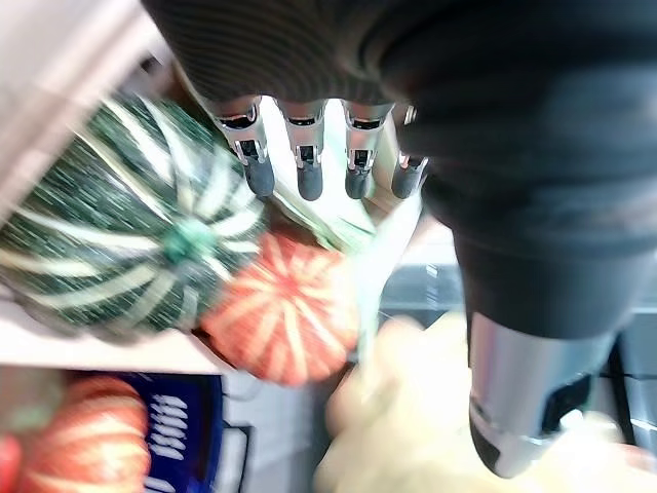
i need the depth for the point at 319,77
Answer: Roughly 7.3 cm from the viewpoint.
Distance from the point at 130,442 to the point at 155,299?
Answer: 29.7 cm
How far does the point at 232,125 sit from the point at 397,166?
Answer: Roughly 7.6 cm.
Which is nearer in depth, the point at 134,466 or the point at 221,123?
Answer: The point at 221,123 is closer to the camera.
The point at 130,442 further away than the point at 397,166? (Y/N)
Answer: Y
How far is the point at 155,299 from me, looking through this camera?
Answer: The depth is 28.2 cm.
Please report the distance between the lens and the point at 232,125.
Answer: Roughly 11.4 cm.
